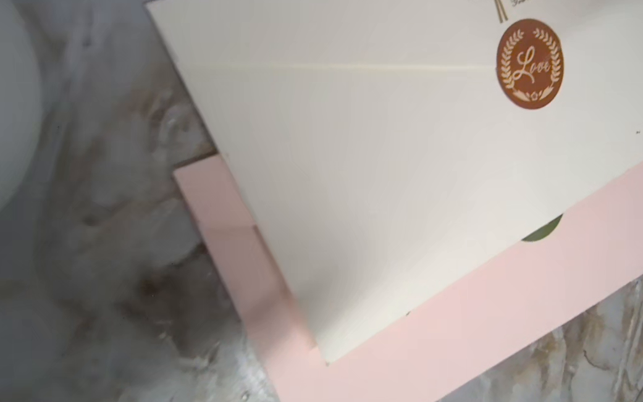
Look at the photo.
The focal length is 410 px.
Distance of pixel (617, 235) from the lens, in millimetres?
About 162 millimetres from the camera.
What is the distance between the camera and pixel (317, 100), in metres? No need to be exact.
About 0.13 metres.
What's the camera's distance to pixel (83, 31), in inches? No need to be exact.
Close to 5 inches.
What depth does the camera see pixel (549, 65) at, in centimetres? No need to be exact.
It's about 15 centimetres away.
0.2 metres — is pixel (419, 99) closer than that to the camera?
Yes.
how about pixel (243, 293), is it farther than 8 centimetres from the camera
Yes.
